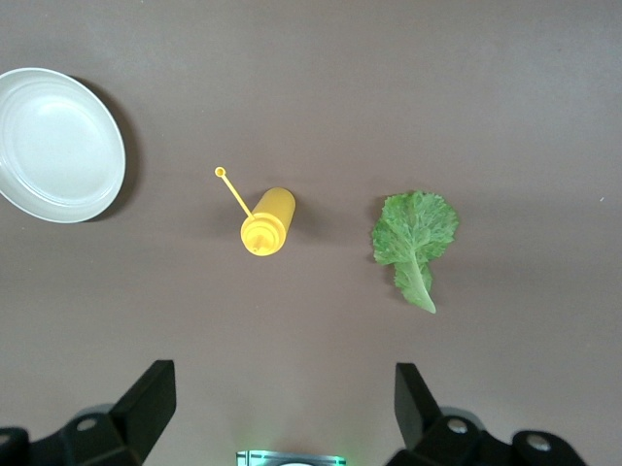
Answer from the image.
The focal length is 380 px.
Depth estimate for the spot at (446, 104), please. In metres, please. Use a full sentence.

The estimated depth of the spot at (446, 104) from the camera is 0.481 m.

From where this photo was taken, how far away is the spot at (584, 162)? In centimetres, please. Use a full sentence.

The estimated depth of the spot at (584, 162) from the camera is 49.8 cm.

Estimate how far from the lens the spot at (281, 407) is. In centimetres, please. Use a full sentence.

Relative to the camera, the spot at (281, 407) sits at a depth of 63.8 cm.

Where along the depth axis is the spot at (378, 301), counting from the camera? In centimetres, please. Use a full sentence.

The spot at (378, 301) is at a depth of 57.2 cm.

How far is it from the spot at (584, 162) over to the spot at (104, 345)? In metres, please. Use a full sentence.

Measured point to point, the spot at (584, 162) and the spot at (104, 345) are 0.765 m apart.

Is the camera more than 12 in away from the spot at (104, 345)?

yep

